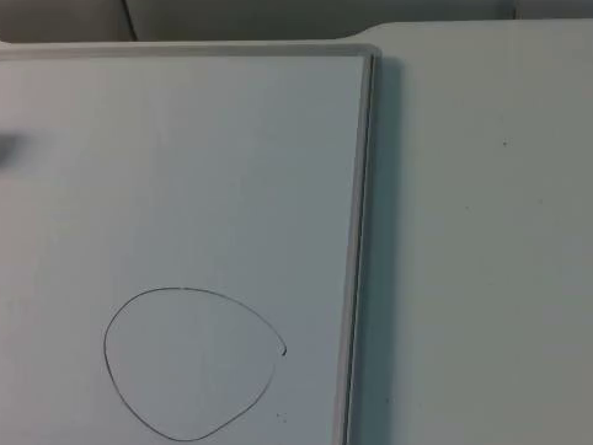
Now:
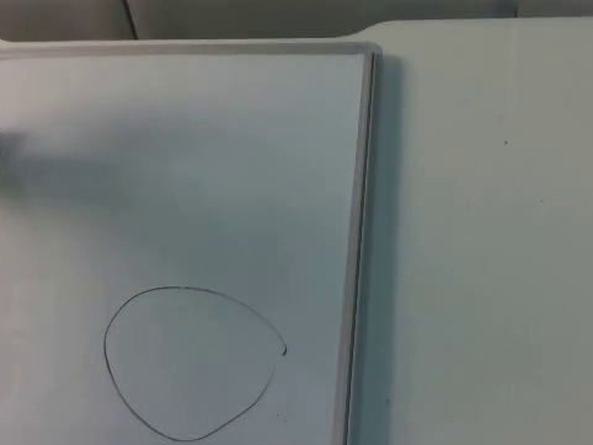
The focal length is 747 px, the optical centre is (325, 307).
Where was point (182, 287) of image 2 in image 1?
[182, 287]
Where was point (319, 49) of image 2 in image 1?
[318, 51]
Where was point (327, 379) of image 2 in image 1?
[327, 379]
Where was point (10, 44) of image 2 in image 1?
[9, 46]
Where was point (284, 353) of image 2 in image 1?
[284, 353]
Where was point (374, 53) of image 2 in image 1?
[373, 55]
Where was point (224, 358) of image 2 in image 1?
[224, 358]
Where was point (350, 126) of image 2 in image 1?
[349, 127]
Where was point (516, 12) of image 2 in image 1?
[514, 14]
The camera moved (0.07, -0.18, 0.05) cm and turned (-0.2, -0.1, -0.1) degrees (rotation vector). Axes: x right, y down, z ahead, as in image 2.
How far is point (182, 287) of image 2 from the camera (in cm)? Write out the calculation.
Same point in image 1: (182, 287)
Lens distortion: small
With the camera's turn undone = (182, 287) rotated by (0.2, 0.1, 0.1) degrees = (183, 284)
Parallax in y = 284 - 287 = -3 px, too small to triangulate
Estimated depth ≈ 50.8 cm
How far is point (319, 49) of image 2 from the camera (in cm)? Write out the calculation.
Same point in image 1: (318, 51)
Lens distortion: small
With the camera's turn undone = (318, 51) rotated by (0.2, 0.1, 0.1) degrees = (320, 48)
Parallax in x = 320 - 319 = 1 px, too small to triangulate
Estimated depth ≈ 69.0 cm
